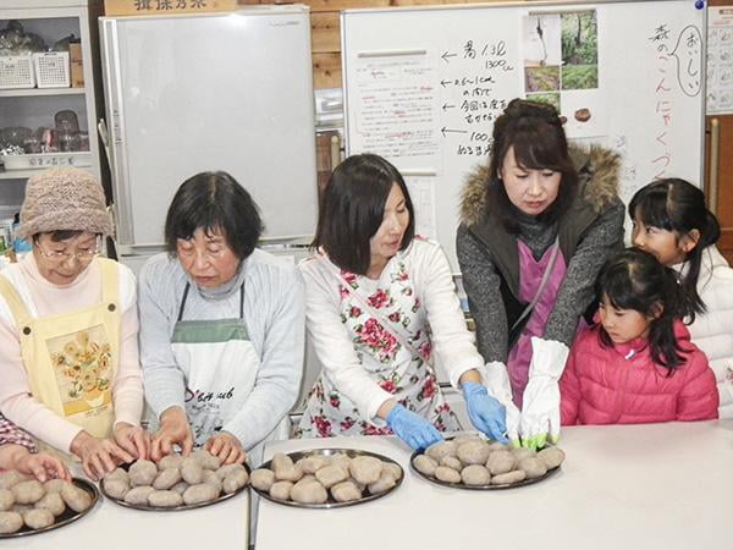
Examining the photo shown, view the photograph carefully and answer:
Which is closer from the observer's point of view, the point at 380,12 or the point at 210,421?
the point at 210,421

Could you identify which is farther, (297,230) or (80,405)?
(297,230)

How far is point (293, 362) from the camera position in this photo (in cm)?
179

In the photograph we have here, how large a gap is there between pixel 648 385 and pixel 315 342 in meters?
0.67

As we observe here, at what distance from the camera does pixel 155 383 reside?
176 centimetres

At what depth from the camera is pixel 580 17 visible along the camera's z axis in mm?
3283

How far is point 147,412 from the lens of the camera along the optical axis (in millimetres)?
2668

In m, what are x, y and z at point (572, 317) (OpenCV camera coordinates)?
(0.41, 0.08, 1.89)

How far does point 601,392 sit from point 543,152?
1.65ft

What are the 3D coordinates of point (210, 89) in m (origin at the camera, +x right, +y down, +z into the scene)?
(-0.51, -0.61, 3.11)

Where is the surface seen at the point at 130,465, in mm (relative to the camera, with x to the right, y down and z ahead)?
(-399, 321, 1597)

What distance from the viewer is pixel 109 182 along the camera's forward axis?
11.0ft

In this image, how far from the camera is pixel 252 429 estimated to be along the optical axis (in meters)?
1.70

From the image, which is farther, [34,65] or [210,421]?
[34,65]

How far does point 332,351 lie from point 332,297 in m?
0.12

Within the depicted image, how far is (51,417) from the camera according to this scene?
1.67m

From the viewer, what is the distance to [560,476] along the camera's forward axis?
5.09 ft

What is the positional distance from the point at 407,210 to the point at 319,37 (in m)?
1.83

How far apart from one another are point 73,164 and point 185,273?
173 centimetres

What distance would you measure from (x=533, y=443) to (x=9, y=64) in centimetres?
244

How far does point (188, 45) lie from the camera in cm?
310
